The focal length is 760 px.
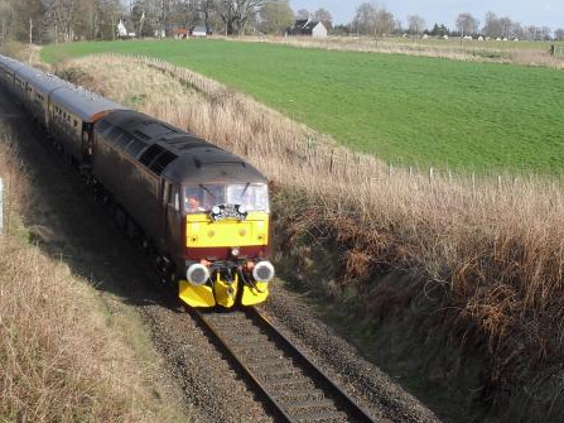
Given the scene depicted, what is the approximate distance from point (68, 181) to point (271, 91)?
17.4 metres

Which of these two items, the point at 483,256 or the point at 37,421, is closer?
the point at 37,421

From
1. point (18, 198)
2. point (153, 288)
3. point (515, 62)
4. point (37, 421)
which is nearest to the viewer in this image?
point (37, 421)

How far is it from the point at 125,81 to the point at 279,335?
1191 inches

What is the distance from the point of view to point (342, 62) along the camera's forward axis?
57497 millimetres

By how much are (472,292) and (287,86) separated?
31.3 metres

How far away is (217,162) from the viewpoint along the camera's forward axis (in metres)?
13.7

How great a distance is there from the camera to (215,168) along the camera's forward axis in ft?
44.3

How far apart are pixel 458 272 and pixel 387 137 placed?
15303 mm

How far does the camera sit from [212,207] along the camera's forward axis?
13.1 m

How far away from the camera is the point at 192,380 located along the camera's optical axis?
1077cm

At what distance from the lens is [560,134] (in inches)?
1033

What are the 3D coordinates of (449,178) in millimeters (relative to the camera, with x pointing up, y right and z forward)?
(709, 3661, 16716)

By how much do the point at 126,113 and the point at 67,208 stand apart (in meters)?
3.11

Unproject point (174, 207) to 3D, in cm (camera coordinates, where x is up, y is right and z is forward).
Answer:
(6, -188, 1326)

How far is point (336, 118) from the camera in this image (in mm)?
31271

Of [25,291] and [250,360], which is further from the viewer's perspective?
[250,360]

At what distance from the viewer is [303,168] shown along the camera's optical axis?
66.3 ft

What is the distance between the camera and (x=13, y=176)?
61.8ft

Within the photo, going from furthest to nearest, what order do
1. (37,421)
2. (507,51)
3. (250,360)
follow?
(507,51) > (250,360) > (37,421)

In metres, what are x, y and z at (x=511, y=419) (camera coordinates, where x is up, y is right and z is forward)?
(-2.70, 2.98, 9.78)

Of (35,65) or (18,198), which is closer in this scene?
(18,198)

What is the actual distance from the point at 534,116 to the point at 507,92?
8033mm
